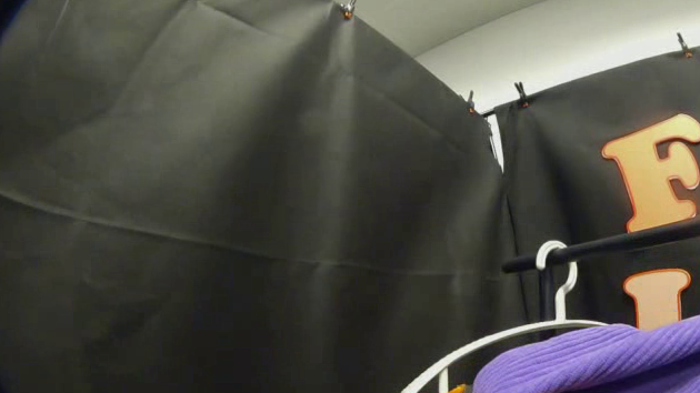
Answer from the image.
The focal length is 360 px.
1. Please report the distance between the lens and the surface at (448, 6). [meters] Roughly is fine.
2.35m
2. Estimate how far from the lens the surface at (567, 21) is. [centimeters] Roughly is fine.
190cm
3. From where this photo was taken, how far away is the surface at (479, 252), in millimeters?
753mm
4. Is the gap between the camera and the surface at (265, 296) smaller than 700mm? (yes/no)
yes
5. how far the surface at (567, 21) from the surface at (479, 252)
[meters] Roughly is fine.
2.27m
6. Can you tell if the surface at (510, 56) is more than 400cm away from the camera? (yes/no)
no
